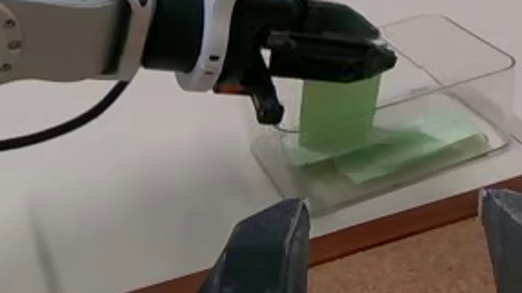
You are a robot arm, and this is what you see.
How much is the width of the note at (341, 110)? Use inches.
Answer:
~1.7 in.
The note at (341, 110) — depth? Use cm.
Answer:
~40.3 cm.
